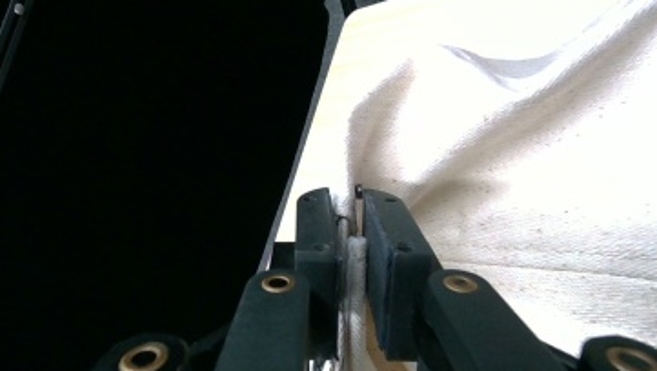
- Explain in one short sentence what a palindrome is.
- A palindrome is a word or phrase that reads the same forwards and backwards, such as "level".
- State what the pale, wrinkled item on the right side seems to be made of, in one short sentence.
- It seems to be made of woven cloth, possibly cotton or canvas.
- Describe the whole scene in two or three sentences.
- A dark two-fingered gripper is pinching a fold of off-white cloth near the edge of a light-coloured surface. The cloth is rumpled and spreads across the right side of the view. The area to the left is almost entirely black.
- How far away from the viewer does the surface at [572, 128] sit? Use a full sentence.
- The estimated depth of the surface at [572, 128] from the camera is 17.3cm.
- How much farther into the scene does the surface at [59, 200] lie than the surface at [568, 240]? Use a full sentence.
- Seen from the camera, the surface at [59, 200] lies further off than the surface at [568, 240] by about 76.6cm.
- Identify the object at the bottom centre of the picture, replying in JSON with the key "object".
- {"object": "robot gripper"}
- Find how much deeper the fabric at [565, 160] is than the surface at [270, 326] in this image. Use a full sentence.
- The extra depth of the fabric at [565, 160] over the surface at [270, 326] is 11.4cm.
